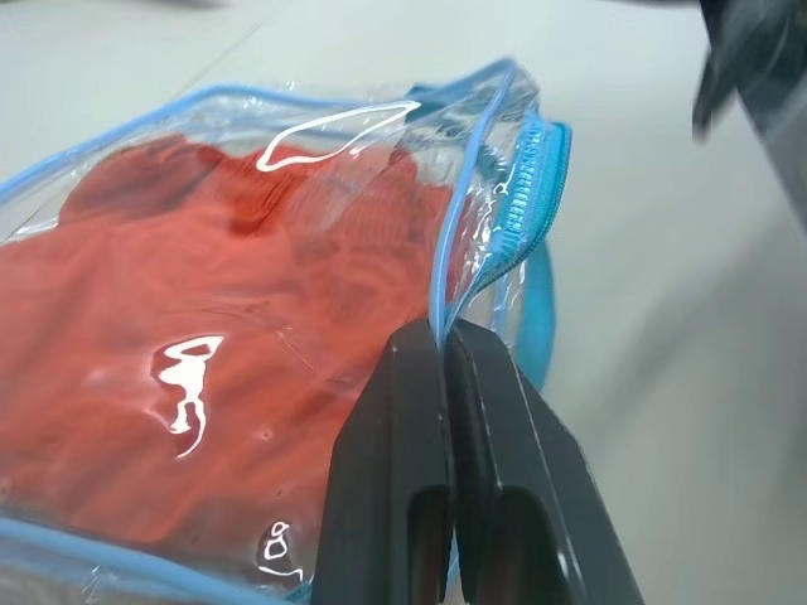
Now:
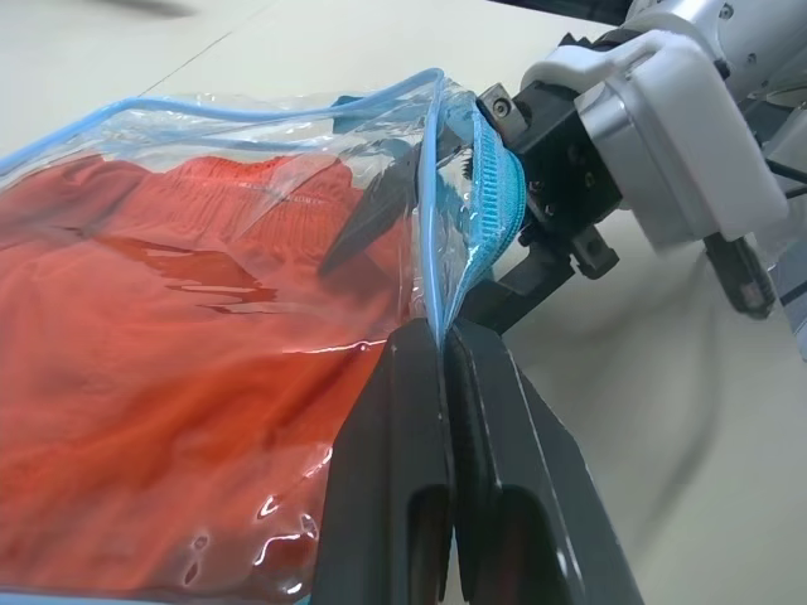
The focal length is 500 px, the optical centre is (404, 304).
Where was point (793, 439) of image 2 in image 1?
out of view
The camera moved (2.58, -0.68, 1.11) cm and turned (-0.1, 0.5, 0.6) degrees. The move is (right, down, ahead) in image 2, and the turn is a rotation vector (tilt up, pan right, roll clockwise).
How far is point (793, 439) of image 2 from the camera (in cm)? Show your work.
Same point in image 1: out of view, so can't triangulate
Estimated depth ≈ 19.4 cm
